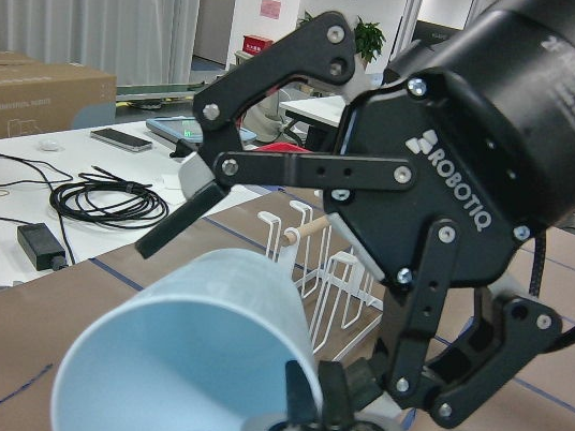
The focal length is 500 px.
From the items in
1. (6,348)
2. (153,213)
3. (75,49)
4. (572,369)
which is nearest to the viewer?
(6,348)

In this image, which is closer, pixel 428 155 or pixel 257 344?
pixel 428 155

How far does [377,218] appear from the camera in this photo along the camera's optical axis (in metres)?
0.17

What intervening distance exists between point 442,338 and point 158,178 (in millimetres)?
777

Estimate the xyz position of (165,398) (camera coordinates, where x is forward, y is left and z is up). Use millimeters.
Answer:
(191, 47, -70)

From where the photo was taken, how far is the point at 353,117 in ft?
0.55

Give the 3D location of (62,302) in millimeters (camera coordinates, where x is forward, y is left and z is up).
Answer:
(620, 281, -109)

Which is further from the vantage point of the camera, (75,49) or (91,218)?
(75,49)

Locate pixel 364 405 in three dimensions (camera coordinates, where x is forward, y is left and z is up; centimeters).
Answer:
(18.2, -2.8, -6.9)

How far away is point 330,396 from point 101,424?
8.2 centimetres

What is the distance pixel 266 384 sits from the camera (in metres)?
0.20

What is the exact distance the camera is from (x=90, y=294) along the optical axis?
0.65 meters

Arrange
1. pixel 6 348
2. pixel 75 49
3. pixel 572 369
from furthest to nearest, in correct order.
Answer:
pixel 75 49
pixel 572 369
pixel 6 348

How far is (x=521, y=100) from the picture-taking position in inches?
5.81

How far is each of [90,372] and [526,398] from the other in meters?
0.63

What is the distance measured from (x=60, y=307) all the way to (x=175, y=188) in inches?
23.40

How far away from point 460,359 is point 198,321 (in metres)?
0.10

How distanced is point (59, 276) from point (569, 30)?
66.3 cm

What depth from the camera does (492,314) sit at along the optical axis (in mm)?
185

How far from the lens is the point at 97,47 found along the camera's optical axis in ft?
12.66

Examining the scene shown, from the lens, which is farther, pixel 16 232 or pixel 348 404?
pixel 16 232

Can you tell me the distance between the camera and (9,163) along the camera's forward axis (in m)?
1.13

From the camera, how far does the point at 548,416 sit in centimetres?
61.3
